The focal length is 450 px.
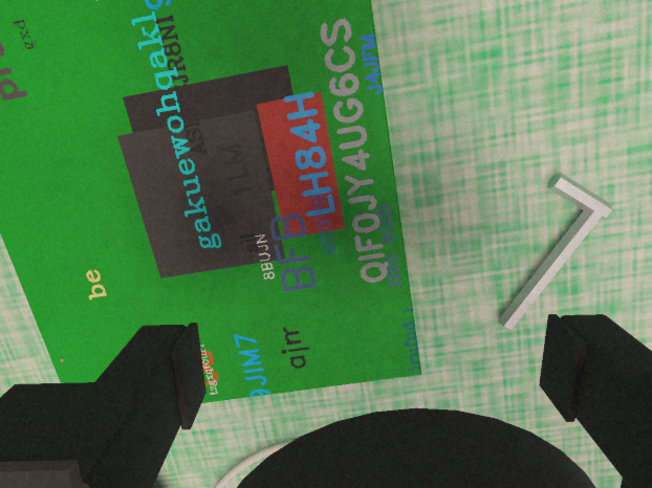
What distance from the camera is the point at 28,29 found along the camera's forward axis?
0.186m

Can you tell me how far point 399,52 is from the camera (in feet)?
0.679

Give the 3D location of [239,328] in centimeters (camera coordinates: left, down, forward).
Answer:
(4.2, 4.1, 22.2)

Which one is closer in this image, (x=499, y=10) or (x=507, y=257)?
(x=499, y=10)

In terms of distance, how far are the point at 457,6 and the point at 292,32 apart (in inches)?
3.01

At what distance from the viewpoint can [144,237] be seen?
0.210 metres

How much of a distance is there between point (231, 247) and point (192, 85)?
2.83 inches

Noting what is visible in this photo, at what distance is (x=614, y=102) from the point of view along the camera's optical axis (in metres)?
0.209

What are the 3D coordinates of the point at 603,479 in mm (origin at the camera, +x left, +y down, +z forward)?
(-166, 141, 272)

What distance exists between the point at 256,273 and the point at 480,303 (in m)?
0.120

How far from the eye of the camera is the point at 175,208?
206 mm

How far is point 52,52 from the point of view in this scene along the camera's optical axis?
0.188 meters

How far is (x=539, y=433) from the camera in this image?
26.4 centimetres

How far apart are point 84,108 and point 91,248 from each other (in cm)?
6.3

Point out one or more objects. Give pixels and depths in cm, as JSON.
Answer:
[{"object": "box", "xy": [202, 183], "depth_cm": 20.2}, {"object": "hex key", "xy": [563, 248], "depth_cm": 22.3}]

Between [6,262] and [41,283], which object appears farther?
[6,262]

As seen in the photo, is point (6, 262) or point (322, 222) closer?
point (322, 222)

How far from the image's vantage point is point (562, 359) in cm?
11.5
